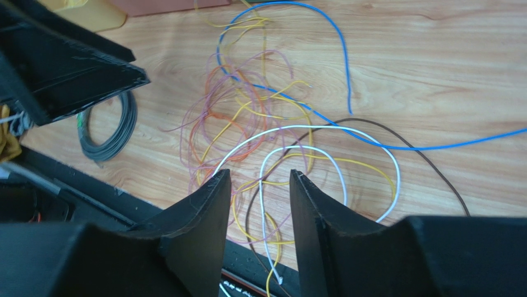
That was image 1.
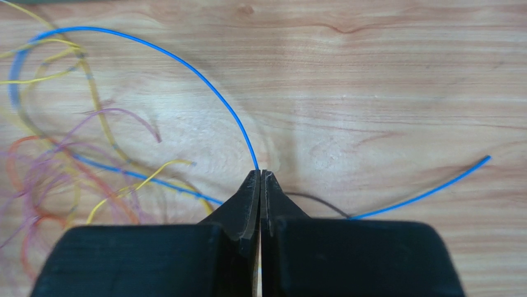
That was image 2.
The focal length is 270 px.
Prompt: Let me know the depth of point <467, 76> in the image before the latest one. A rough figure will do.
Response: about 8 in

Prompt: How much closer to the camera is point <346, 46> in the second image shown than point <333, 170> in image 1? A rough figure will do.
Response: 3 in

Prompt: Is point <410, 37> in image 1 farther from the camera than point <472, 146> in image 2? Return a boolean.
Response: true

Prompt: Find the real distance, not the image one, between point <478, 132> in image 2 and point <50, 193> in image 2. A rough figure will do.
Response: about 11 in

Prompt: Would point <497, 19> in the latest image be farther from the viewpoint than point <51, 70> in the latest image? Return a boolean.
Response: false

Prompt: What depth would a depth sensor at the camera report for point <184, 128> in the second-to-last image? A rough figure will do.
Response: about 13 in

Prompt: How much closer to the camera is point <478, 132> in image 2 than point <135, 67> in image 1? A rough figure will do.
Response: 2 in

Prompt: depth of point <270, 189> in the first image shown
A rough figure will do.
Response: about 11 in

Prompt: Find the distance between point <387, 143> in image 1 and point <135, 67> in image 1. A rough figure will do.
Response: about 9 in

